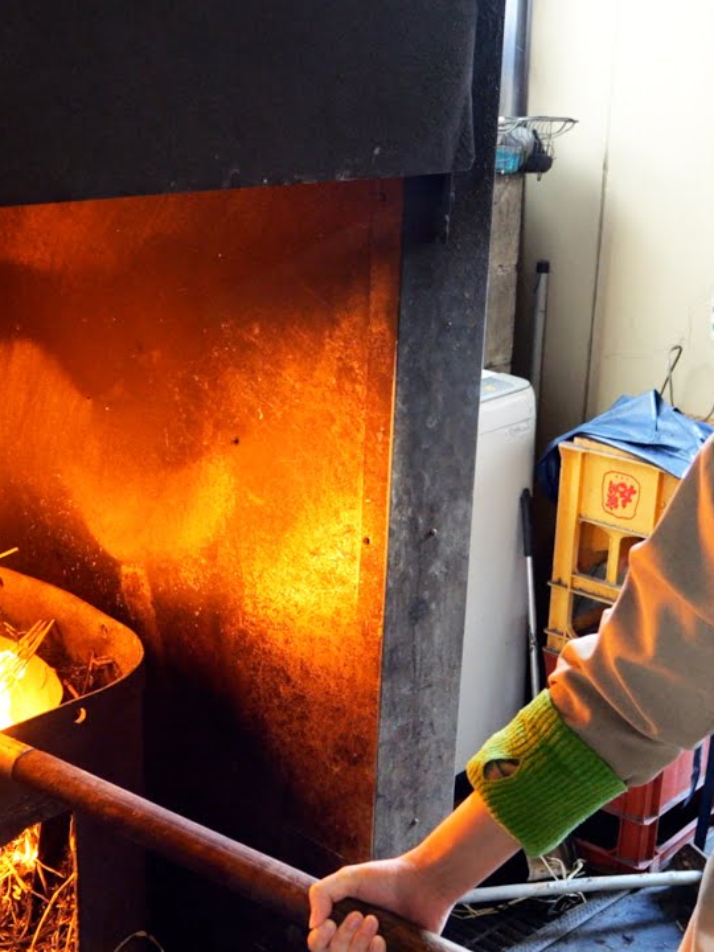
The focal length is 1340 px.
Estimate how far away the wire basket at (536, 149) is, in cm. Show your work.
Edge pixels: (498, 124), (577, 124)
Actual span ≈ 26.9 cm
Apparent span = 577 - 498 = 79 px
Distance from the camera = focal length * actual span / apparent span = 1340 * 26.9 / 79 = 456.3 cm
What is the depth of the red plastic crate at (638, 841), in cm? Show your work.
Edge pixels: (570, 838), (696, 824)
Actual span ≈ 38.6 cm
Apparent span = sqrt((696 - 570)^2 + (838 - 824)^2) = 127 px
Distance from the camera = focal length * actual span / apparent span = 1340 * 38.6 / 127 = 407.3 cm
